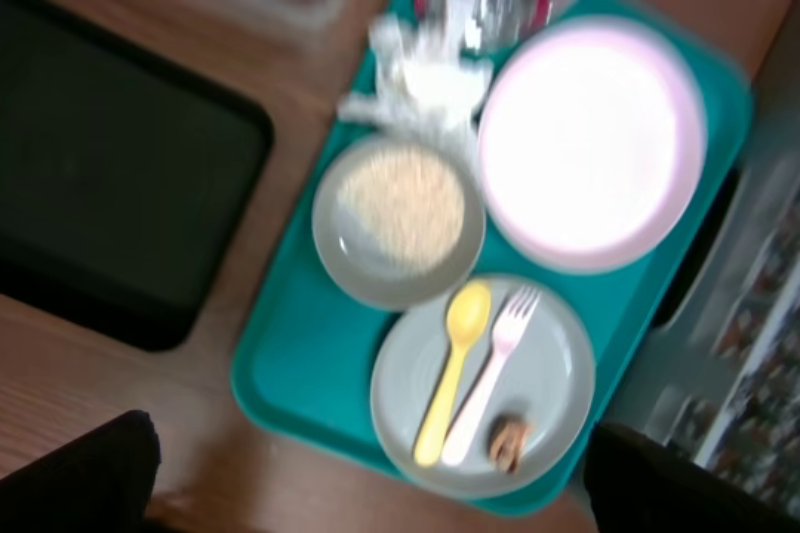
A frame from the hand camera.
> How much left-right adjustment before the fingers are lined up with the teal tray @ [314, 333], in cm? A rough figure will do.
5 centimeters left
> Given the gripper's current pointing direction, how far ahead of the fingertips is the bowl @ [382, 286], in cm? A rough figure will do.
~25 centimeters
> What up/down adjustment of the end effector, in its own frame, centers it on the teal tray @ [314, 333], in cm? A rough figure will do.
14 centimeters down
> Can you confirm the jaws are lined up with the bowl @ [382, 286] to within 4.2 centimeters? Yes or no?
no
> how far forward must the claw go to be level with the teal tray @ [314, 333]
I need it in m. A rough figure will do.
~0.25 meters
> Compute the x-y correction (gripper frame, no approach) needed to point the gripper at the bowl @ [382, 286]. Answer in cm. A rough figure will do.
1 centimeter right, 10 centimeters down
